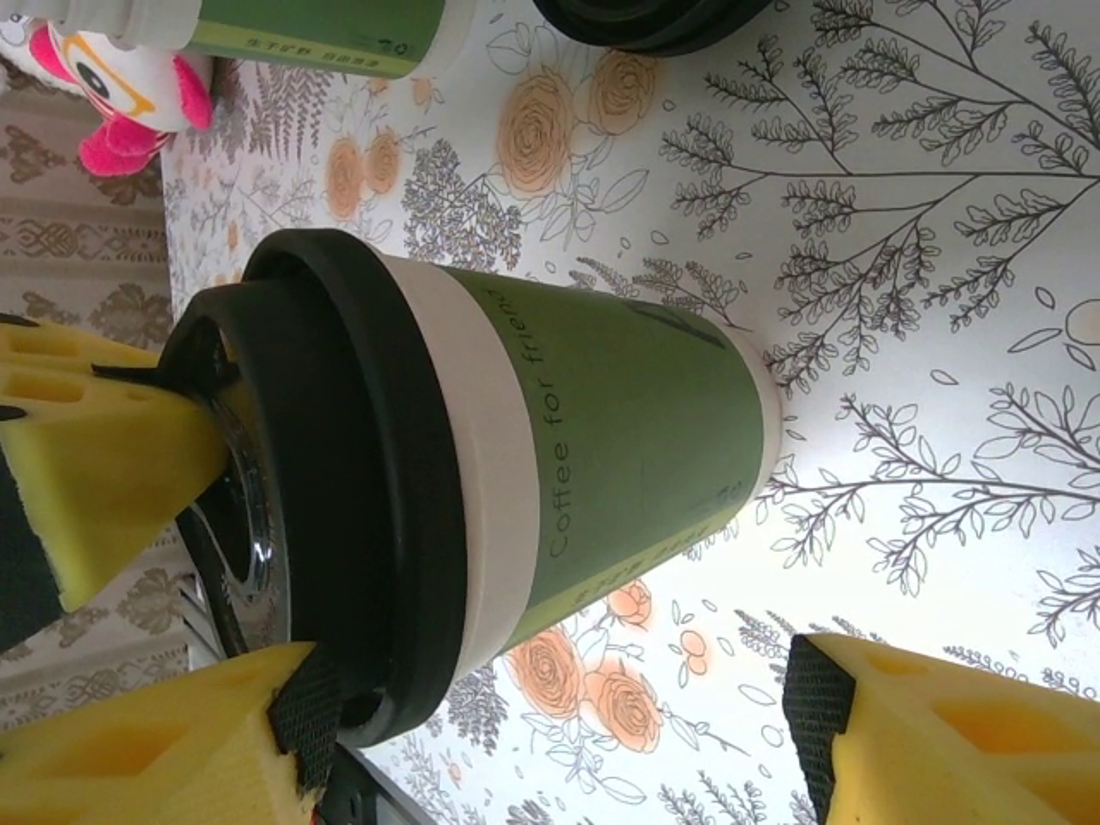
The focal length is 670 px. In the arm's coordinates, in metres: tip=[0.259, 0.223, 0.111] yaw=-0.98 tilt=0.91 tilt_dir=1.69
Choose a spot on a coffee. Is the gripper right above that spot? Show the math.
Coffee: pixel (636, 432)
Spot straight below the gripper: (875, 535)
Gap right in the image ≈ -0.017 m
Gap up in the image ≈ 0.029 m
Image right, in the arm's axes = (cos(yaw), sin(yaw)) = (cos(-0.98), sin(-0.98)) = (0.557, -0.830)
Image up, in the arm's axes = (-sin(yaw), cos(yaw)) = (0.830, 0.557)
Move = gap right · image right + gap up · image up = -0.017 · (0.557, -0.830) + 0.029 · (0.830, 0.557) = (0.015, 0.030) m
Goal = tip + move = (0.259, 0.223) + (0.015, 0.030) = (0.274, 0.253) m
Distance to move = √(0.015² + 0.030²) = 0.034 m
Lined up (within 0.02 m)? 0.034 ≥ 0.02, so no
